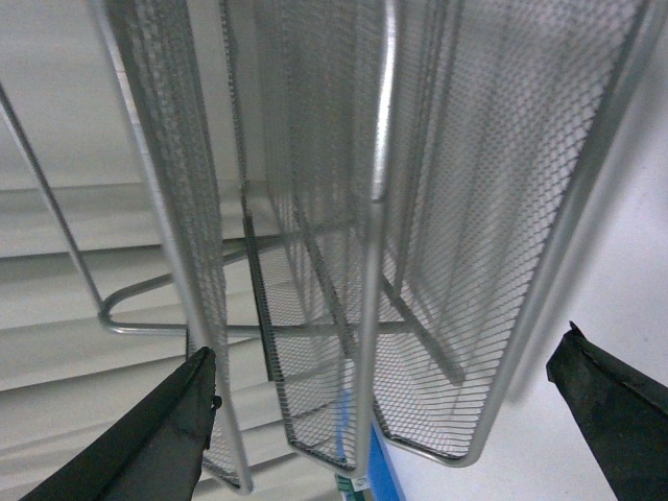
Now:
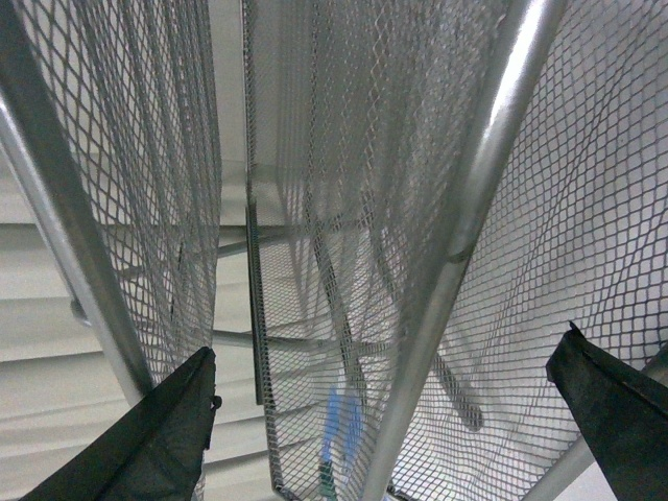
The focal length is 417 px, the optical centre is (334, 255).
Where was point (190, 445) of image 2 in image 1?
on the gripper
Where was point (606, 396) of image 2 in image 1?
on the gripper
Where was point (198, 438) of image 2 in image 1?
on the gripper
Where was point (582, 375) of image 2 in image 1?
on the gripper
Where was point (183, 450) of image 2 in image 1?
on the gripper
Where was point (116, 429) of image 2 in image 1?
on the gripper
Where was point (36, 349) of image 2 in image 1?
[67, 369]
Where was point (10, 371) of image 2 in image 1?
[46, 392]
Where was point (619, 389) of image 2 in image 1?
on the gripper
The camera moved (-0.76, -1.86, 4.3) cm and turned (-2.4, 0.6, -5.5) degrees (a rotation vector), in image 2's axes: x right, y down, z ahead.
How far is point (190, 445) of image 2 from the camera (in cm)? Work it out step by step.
Same point in image 1: it moves with the camera, so can't triangulate
Estimated depth: about 8.4 cm
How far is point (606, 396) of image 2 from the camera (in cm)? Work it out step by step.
Same point in image 1: it moves with the camera, so can't triangulate
Estimated depth: about 8.3 cm
